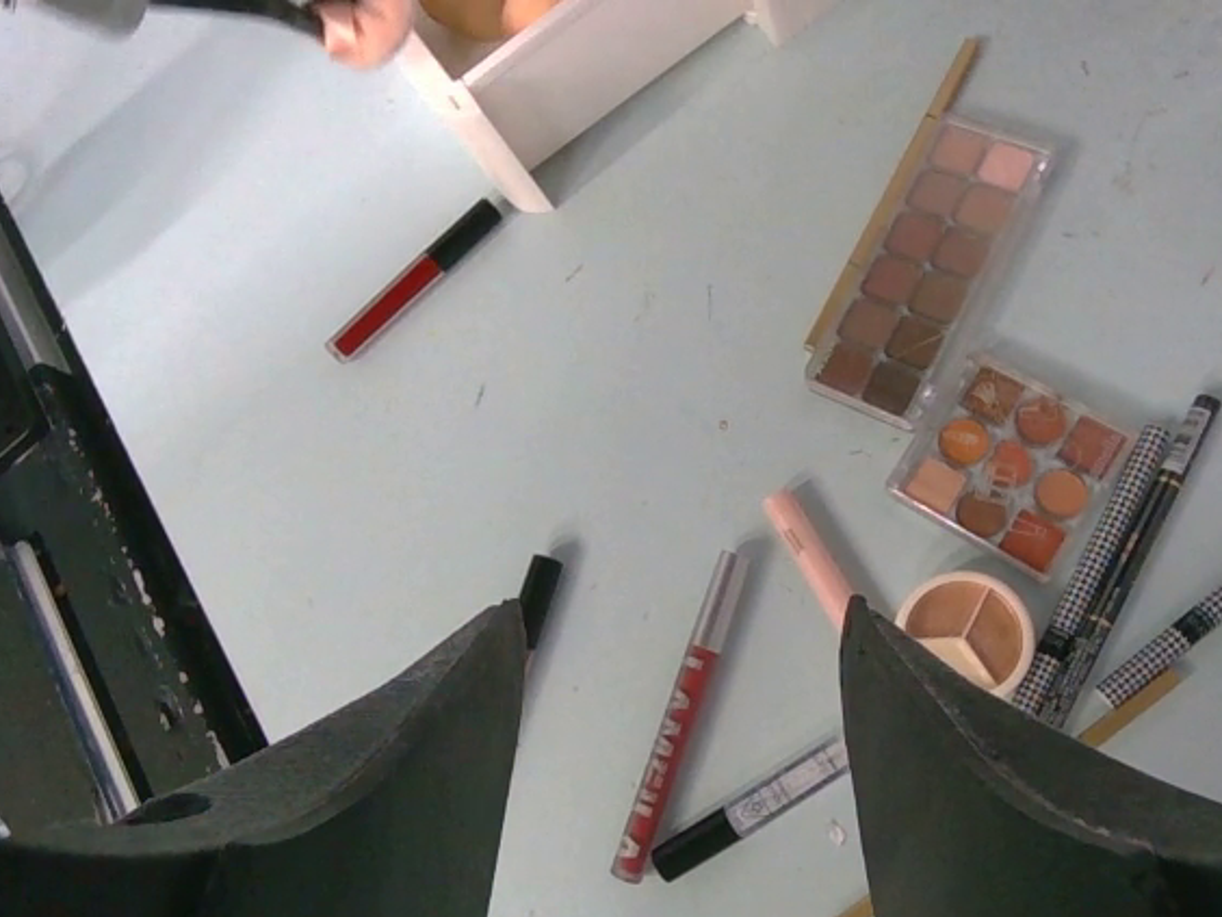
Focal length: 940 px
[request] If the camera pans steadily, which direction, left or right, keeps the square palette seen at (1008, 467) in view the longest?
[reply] right
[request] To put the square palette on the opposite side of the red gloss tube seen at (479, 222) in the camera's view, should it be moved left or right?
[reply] left
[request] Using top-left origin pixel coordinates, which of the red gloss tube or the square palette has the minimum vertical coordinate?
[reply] the red gloss tube
